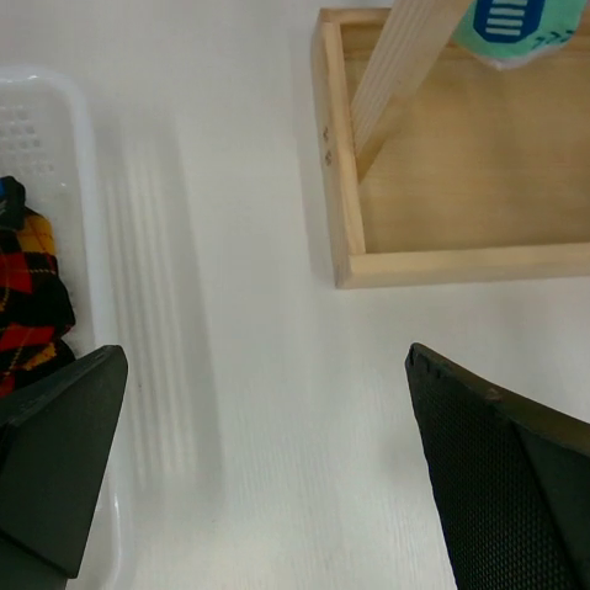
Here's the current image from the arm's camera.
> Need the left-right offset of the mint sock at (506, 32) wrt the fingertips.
For the mint sock at (506, 32): 17.4 centimeters to the right.
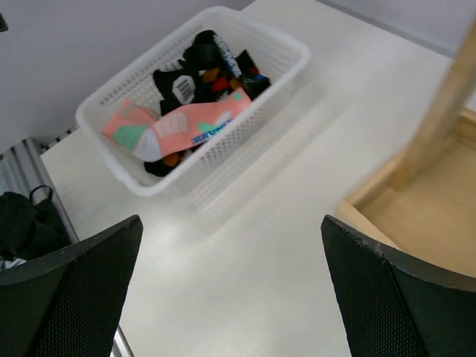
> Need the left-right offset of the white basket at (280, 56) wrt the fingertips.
For the white basket at (280, 56): 7.7 centimeters to the right.
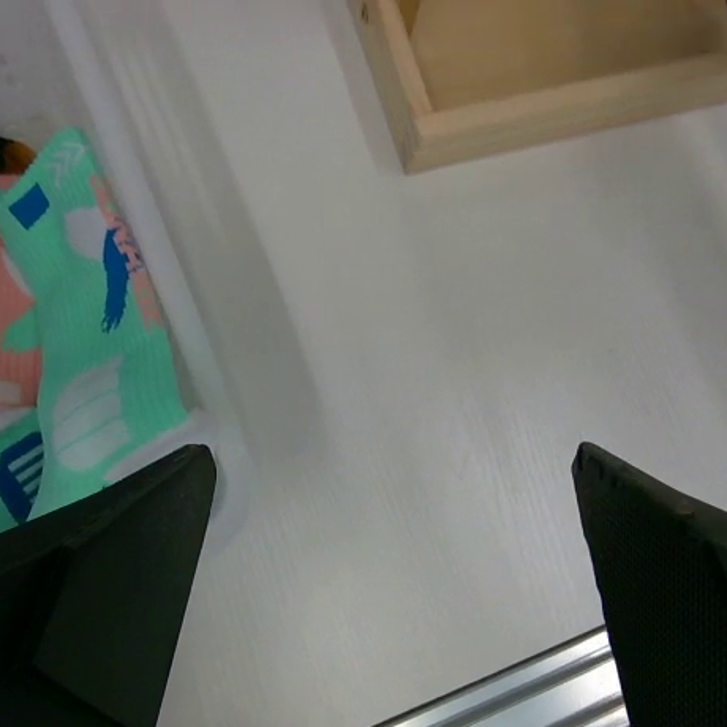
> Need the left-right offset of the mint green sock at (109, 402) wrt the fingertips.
For the mint green sock at (109, 402): 12.2 centimeters to the left.
